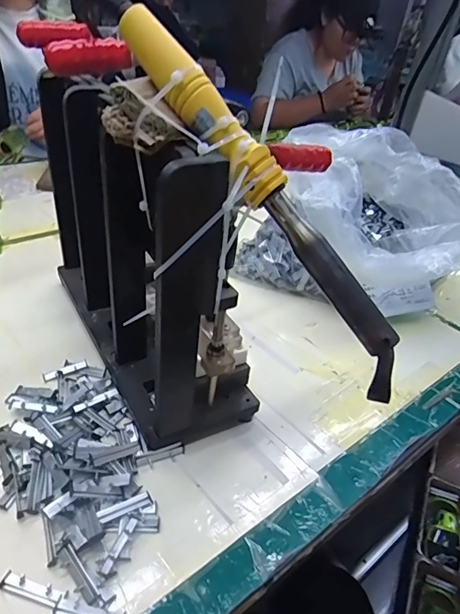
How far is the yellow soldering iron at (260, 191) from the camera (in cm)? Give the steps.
Edges: (129, 5), (391, 391)
Physical size across the line of sight ≈ 27.2 cm
Size in the image = √((391 − 129)² + (391 − 5)²) = 467 px
Focal length ≈ 430 px
Distance from the camera = focal length × physical size / size in the image = 430 × 27.2 / 467 = 25.0 cm
